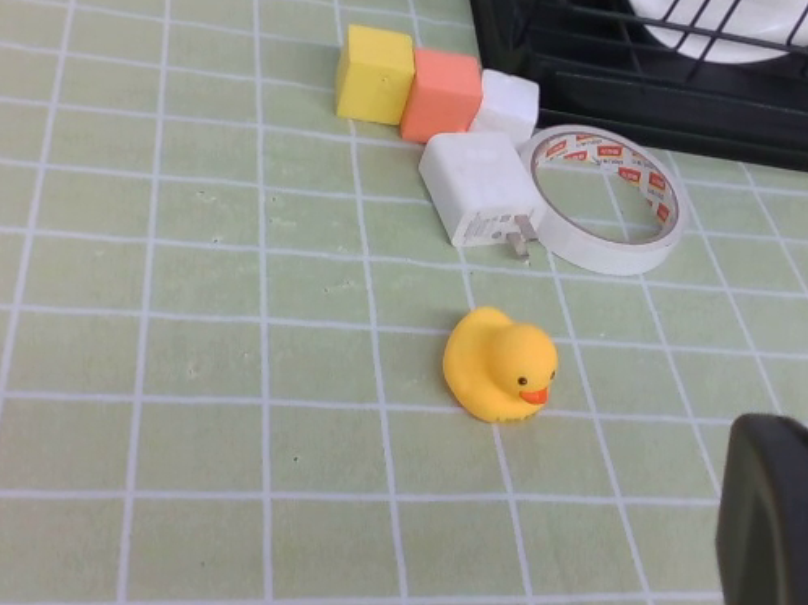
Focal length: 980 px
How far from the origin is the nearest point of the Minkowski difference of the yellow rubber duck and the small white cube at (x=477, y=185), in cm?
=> 5.3
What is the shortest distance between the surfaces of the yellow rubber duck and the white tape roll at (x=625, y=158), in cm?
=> 7.3
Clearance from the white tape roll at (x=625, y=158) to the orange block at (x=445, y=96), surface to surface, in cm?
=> 3.0
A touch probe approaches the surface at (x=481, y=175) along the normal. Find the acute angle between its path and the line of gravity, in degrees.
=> 1
